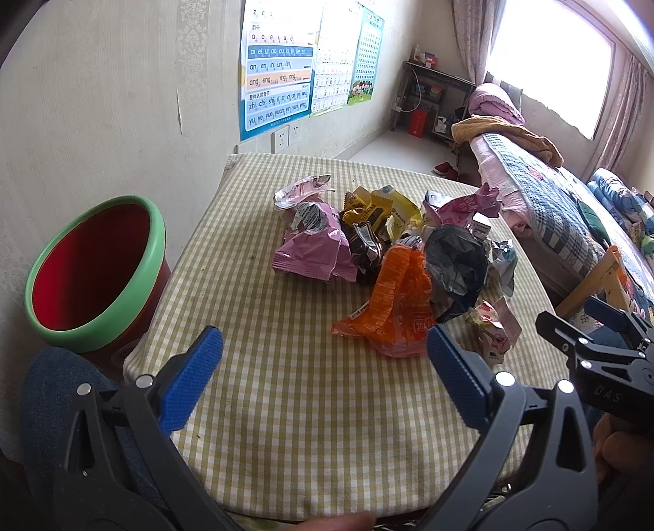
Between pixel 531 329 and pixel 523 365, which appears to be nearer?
pixel 523 365

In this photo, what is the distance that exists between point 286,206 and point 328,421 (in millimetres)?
234

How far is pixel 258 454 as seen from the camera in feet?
0.461

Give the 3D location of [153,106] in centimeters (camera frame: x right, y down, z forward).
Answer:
(-34.3, -29.7, 34.6)

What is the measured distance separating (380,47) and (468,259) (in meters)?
1.649

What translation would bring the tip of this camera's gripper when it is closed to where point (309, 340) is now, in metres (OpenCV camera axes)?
(-0.014, 0.042, 0.088)

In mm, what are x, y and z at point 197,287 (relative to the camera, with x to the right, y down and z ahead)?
(-135, 34, 240)

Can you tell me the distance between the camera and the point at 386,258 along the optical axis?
223mm

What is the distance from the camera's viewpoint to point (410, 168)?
1.570m

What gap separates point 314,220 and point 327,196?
0.133m

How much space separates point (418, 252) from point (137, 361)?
11.21 inches

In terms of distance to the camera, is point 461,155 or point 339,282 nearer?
point 339,282

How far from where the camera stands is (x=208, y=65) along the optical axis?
40.1 cm

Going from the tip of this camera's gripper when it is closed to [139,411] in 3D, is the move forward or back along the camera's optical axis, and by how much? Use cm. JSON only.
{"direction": "back", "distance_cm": 8.5}

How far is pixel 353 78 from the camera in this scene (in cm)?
106.3

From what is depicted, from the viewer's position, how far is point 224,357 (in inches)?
7.63

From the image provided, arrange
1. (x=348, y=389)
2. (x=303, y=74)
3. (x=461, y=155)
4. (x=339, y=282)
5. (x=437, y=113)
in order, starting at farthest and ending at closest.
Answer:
(x=437, y=113) > (x=461, y=155) > (x=303, y=74) > (x=339, y=282) > (x=348, y=389)

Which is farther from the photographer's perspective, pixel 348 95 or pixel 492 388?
pixel 348 95

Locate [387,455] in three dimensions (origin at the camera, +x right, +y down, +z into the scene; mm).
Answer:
(49, 160, 150)

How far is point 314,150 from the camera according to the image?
1085 millimetres

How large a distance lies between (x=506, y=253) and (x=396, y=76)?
2.143 metres

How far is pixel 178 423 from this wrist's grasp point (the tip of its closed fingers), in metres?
0.089

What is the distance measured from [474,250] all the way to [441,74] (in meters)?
2.458

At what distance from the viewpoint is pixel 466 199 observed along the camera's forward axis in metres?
0.290

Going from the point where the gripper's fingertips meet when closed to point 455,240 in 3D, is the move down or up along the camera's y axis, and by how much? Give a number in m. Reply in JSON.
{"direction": "up", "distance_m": 0.047}

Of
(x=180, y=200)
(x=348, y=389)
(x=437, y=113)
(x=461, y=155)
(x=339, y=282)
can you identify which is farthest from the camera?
(x=437, y=113)

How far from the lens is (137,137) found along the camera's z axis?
0.350m
